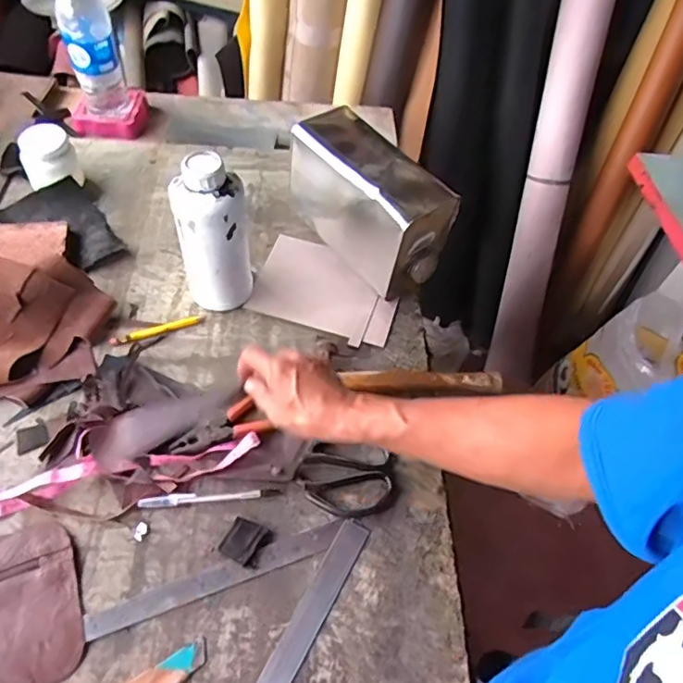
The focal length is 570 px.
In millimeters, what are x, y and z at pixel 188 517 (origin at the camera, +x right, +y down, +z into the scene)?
(-169, 195, 626)

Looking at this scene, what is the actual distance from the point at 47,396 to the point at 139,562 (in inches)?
9.75

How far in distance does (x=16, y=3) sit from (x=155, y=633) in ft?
5.852

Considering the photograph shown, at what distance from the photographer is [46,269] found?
745 millimetres

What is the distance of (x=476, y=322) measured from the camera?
2.184 meters

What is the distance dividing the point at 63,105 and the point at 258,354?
85.9 cm

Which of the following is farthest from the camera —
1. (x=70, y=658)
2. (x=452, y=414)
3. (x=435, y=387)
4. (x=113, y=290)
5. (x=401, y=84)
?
(x=401, y=84)

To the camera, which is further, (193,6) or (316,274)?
(193,6)

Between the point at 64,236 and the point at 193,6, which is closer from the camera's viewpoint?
the point at 64,236

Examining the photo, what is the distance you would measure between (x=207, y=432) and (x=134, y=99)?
74.8cm

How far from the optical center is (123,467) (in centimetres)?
64.4

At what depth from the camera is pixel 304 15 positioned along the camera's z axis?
1.493 metres

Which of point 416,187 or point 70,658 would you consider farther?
point 416,187

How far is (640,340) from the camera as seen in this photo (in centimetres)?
130.5

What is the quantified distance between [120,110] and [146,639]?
3.133ft

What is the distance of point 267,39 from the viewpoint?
5.154 ft

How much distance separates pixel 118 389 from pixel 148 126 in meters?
0.577

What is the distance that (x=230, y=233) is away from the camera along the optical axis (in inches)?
27.10

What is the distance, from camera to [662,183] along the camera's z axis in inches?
46.05

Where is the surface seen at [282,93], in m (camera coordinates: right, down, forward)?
(-0.169, -0.710, 1.626)

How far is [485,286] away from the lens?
6.843 ft

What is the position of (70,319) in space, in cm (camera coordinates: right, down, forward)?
(-36.6, -2.9, 76.7)

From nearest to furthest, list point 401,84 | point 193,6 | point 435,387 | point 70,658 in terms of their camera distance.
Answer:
point 70,658, point 435,387, point 401,84, point 193,6
